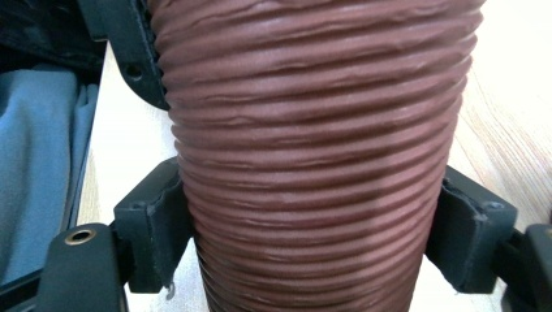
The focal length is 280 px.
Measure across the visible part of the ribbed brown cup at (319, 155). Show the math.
True span ≈ 5.9 cm
Opposite edges: (180, 155), (447, 155)
Span in pixels = 447 − 180 = 267 px
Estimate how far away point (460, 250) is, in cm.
6.8
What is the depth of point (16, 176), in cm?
15.4
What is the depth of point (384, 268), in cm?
6.2
